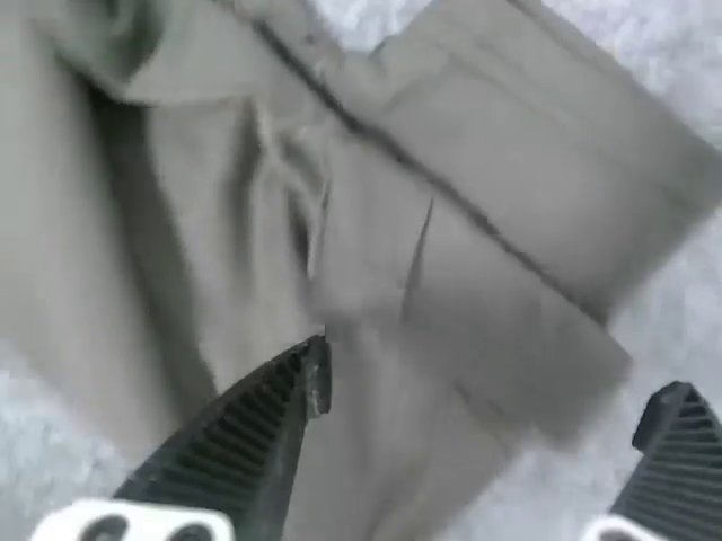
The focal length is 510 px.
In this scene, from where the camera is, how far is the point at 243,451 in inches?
3.59

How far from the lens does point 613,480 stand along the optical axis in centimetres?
21.6

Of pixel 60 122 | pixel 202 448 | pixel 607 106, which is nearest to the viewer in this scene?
pixel 202 448

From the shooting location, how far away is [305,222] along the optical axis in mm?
149

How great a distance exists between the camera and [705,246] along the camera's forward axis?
6.96 inches

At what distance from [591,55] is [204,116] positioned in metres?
0.11

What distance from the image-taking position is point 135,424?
0.17m

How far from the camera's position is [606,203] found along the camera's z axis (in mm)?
168

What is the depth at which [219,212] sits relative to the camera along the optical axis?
0.482 ft

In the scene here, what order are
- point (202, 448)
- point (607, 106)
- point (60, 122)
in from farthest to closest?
point (607, 106)
point (60, 122)
point (202, 448)

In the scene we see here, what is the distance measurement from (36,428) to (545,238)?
0.644 feet

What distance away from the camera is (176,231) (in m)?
0.15

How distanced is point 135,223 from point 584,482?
0.658ft

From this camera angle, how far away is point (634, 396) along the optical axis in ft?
0.65

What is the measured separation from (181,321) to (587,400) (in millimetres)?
152

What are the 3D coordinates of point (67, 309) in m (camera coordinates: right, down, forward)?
(-0.092, 0.012, 0.155)

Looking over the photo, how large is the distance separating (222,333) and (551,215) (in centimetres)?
11.4

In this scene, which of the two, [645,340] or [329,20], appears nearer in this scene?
[329,20]

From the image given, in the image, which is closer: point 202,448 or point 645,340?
point 202,448

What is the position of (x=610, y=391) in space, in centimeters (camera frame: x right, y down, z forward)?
(9.2, 4.7, 19.7)

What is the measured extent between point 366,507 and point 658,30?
0.19 m

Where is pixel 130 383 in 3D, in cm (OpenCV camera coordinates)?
(-7.7, 3.6, 16.3)
